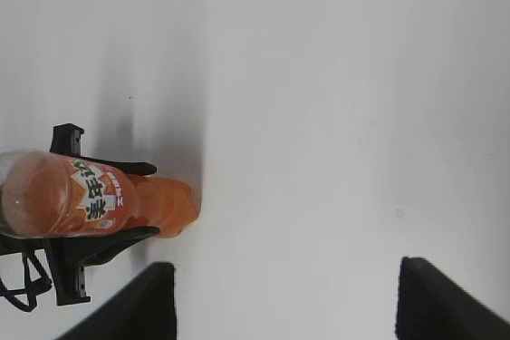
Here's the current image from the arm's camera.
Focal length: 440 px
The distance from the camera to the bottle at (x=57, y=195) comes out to 299 mm.
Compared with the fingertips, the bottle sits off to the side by 150 mm left.
